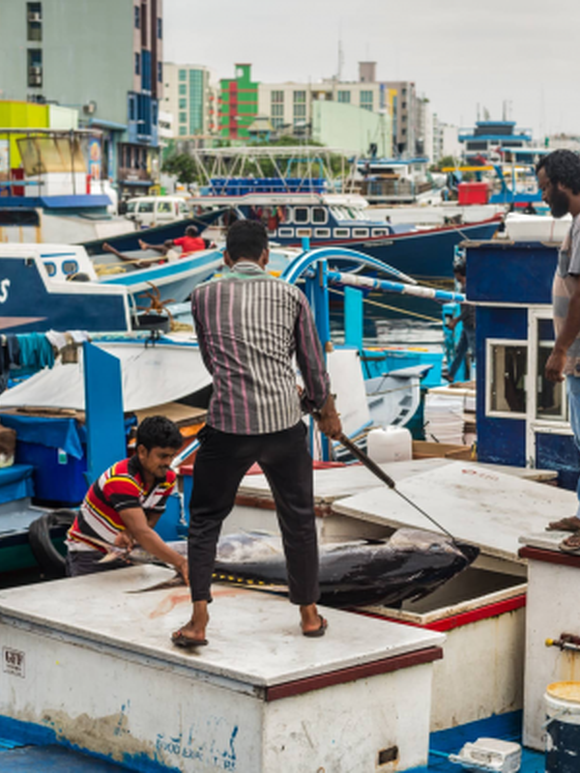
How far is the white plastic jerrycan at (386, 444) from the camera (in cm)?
950.8
